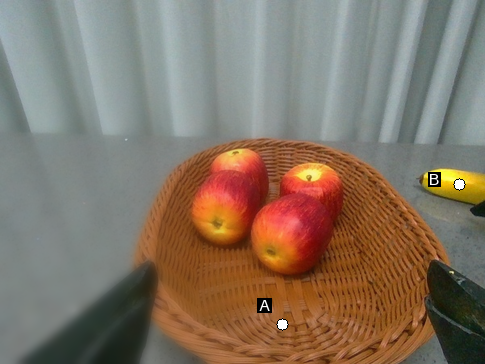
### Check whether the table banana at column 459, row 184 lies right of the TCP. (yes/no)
yes

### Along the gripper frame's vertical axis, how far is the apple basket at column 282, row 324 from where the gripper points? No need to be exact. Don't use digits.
down by fourteen centimetres

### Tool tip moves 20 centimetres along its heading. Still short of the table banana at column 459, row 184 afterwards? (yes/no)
yes

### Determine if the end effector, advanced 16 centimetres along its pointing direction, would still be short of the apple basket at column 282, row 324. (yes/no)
no

